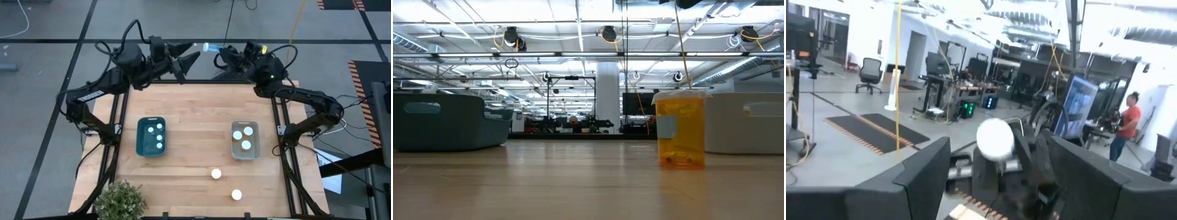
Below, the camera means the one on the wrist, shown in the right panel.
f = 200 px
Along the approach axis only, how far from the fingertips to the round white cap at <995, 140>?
2.6cm
